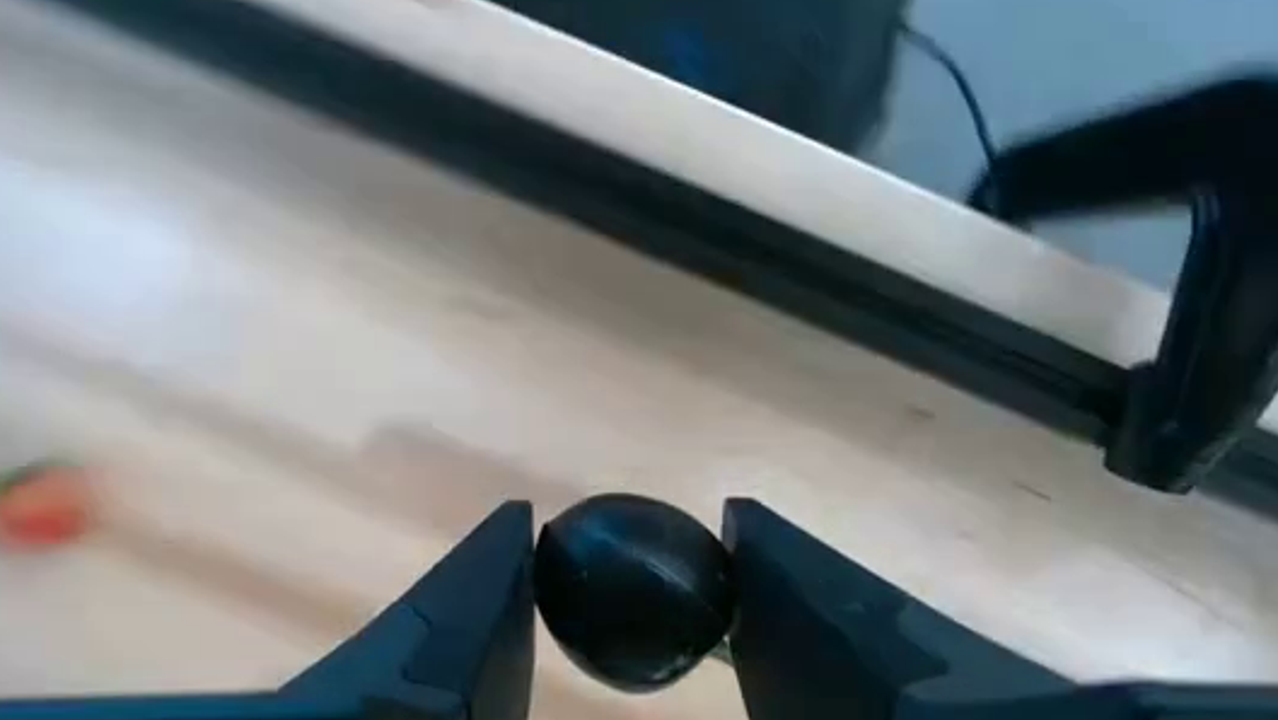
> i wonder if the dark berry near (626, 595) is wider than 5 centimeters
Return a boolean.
false
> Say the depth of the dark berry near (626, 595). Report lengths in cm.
9.3
